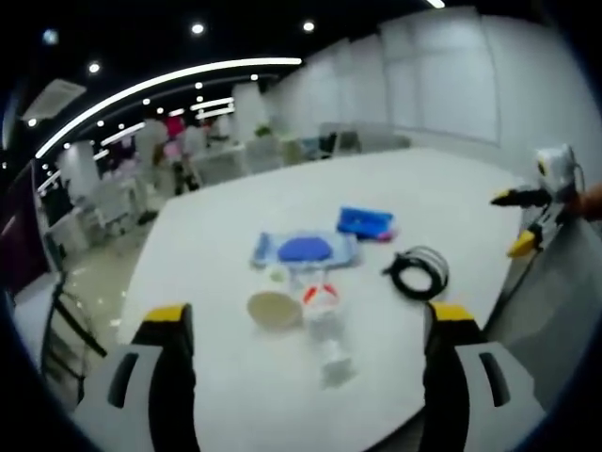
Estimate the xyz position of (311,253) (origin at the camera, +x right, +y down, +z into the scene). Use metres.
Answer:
(0.009, 0.063, 0.400)

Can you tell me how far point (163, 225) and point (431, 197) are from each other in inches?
40.05

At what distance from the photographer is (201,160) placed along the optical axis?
141.6 cm

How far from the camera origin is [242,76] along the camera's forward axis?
4.046 m

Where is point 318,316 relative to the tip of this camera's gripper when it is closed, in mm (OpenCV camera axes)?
(16, 64, 99)

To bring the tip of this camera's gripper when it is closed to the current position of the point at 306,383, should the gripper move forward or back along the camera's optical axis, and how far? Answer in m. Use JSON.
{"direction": "forward", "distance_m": 0.058}

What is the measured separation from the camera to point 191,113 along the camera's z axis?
2.110 meters

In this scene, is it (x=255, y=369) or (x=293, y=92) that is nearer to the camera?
(x=255, y=369)

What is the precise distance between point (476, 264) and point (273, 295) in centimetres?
40.6

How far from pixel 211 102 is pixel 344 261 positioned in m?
6.605

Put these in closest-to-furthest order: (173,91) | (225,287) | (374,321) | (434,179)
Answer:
(374,321)
(225,287)
(434,179)
(173,91)

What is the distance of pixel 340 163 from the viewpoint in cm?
117.7

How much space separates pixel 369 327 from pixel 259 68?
230.22 inches

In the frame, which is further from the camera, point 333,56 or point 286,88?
point 286,88

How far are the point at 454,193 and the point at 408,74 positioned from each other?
7.639 ft

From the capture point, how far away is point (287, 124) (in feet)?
16.815

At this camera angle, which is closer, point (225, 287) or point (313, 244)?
point (225, 287)

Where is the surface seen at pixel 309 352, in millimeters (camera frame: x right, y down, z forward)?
(4, 171, 223)

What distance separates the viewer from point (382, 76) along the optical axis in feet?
7.363

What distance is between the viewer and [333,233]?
458 mm

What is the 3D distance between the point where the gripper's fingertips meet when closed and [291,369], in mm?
156

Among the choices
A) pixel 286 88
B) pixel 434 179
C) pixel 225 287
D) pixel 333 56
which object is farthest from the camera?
pixel 286 88

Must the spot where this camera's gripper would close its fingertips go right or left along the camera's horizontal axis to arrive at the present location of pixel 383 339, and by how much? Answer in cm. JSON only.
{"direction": "right", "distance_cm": 10.6}

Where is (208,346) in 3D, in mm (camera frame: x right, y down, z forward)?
(-147, 184, 229)

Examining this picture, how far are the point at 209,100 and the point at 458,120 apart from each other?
6520mm

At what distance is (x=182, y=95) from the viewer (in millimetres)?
4069

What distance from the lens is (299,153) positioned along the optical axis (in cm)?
309.2
